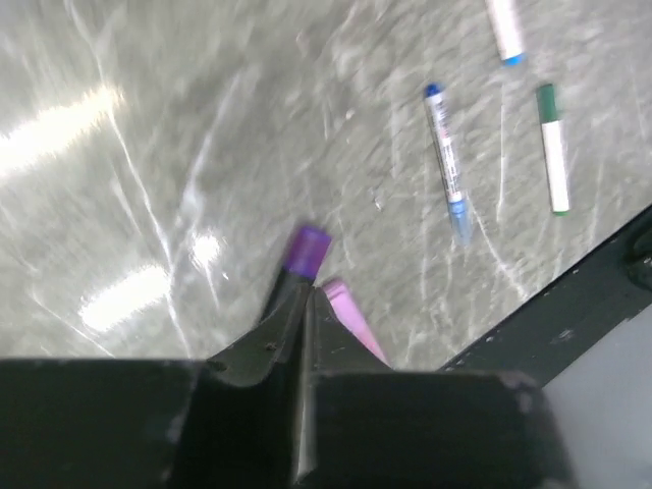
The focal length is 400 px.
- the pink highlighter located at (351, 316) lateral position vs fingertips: Right: 1 in.
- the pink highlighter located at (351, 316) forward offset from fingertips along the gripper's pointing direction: 3 in.
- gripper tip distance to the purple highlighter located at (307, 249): 5 in.
